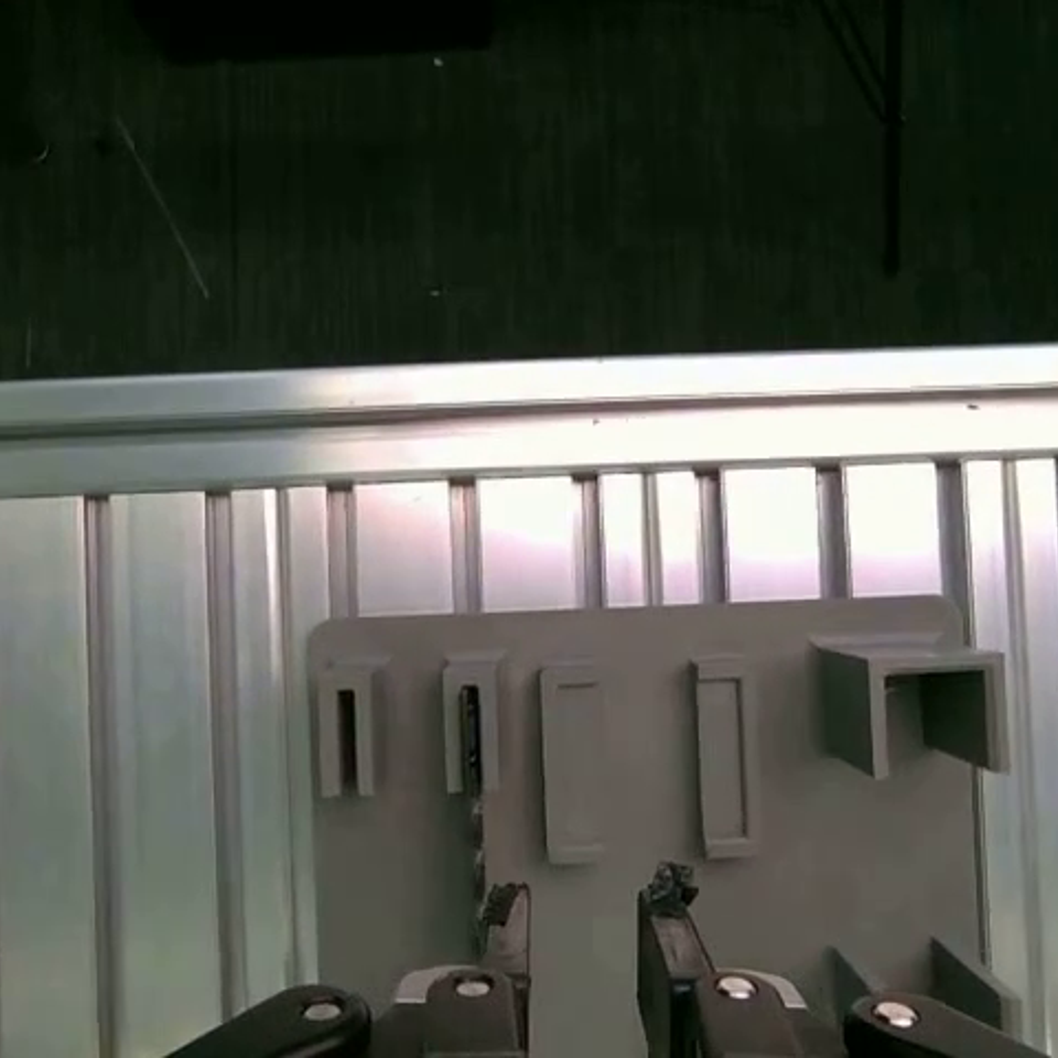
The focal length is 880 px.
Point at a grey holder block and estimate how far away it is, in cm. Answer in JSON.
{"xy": [922, 693], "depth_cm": 27.4}
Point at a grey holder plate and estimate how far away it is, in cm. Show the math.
Location: (774, 748)
Endpoints: (318, 844), (972, 819)
Span in pixels = √((972 − 318)² + (844 − 819)²) = 654 px
Actual span ≈ 20.7 cm
Depth = focal length × actual span / span in pixels = 880 × 20.7 / 654 = 27.9 cm
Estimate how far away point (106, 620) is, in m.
0.280
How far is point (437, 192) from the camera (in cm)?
110.1
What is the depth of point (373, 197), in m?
1.099
